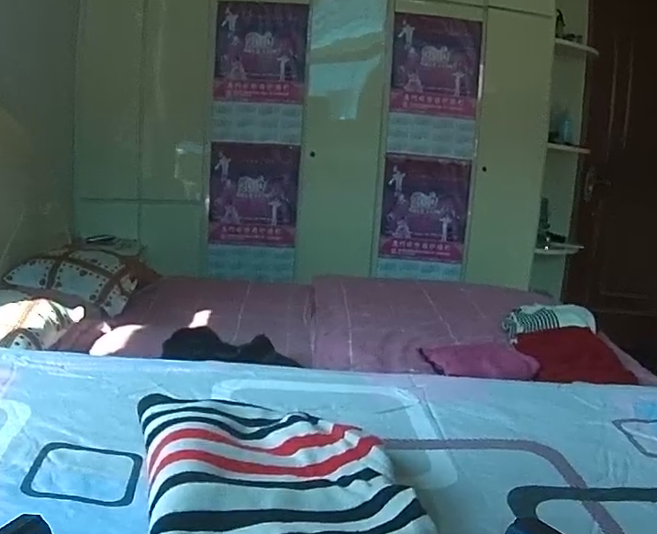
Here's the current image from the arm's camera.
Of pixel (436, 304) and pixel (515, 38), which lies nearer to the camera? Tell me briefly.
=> pixel (436, 304)
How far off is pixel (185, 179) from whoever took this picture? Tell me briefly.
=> Looks like 2.91 m.
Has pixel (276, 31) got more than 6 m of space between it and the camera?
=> no
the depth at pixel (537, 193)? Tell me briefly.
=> Looks like 3.01 m.
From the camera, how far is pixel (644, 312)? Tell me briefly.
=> It's about 3.63 m away.
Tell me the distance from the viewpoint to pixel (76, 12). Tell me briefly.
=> About 2.66 m.
